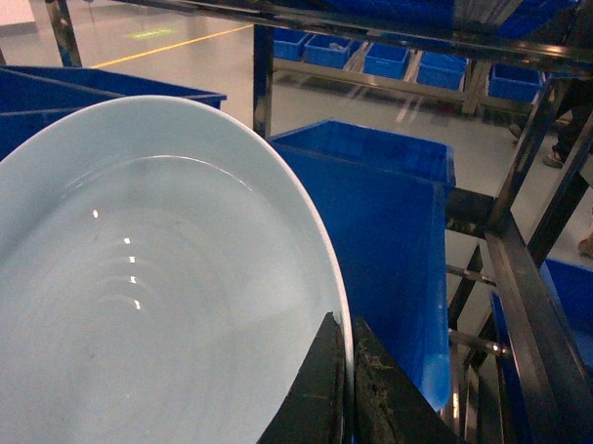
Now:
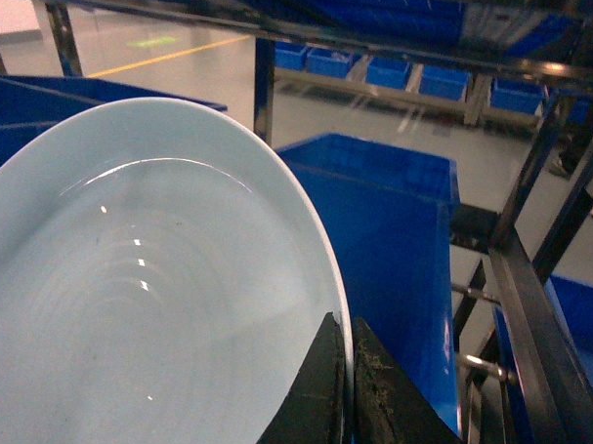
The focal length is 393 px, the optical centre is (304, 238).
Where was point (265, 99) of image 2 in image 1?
[264, 88]
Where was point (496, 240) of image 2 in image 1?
[493, 224]
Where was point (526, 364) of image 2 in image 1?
[521, 345]
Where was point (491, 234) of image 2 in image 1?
[488, 218]
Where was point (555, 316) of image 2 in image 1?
[548, 295]
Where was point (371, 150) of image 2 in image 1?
[369, 138]
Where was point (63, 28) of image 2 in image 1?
[62, 21]
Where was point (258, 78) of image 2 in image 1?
[256, 67]
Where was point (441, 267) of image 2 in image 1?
[435, 243]
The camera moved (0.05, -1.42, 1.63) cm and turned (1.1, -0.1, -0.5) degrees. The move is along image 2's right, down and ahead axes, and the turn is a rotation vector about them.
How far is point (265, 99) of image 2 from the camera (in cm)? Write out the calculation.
In image 1: (264, 88)
Lens distortion: small
Corrected for the turn = (264, 88) rotated by (-1.1, 0.1, 0.5) degrees = (266, 96)
Shift in y = 96 - 99 = -3 px, too small to triangulate
Estimated depth ≈ 102.3 cm
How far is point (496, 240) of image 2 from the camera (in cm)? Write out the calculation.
In image 1: (493, 224)
Lens distortion: small
Corrected for the turn = (493, 224) rotated by (-1.1, 0.1, 0.5) degrees = (494, 233)
Shift in y = 233 - 240 = -7 px, too small to triangulate
Estimated depth ≈ 93.9 cm
